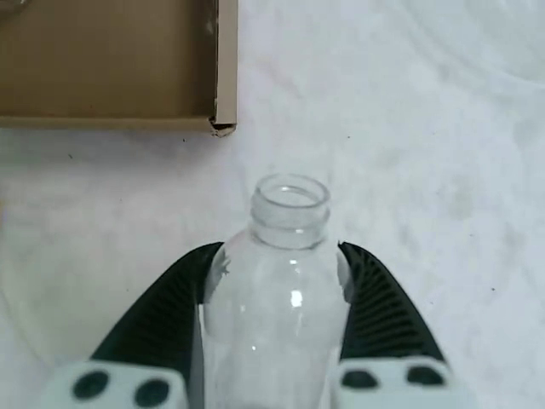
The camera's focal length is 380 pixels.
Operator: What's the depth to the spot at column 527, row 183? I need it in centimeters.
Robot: 19.8 cm
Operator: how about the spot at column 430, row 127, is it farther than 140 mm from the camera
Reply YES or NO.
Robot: YES
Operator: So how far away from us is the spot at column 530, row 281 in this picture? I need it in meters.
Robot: 0.207 m
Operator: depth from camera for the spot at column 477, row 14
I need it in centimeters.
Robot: 18.5 cm
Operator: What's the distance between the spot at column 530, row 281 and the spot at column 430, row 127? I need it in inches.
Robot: 4.0 in
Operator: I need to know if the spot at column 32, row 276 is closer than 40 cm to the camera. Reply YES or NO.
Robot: YES
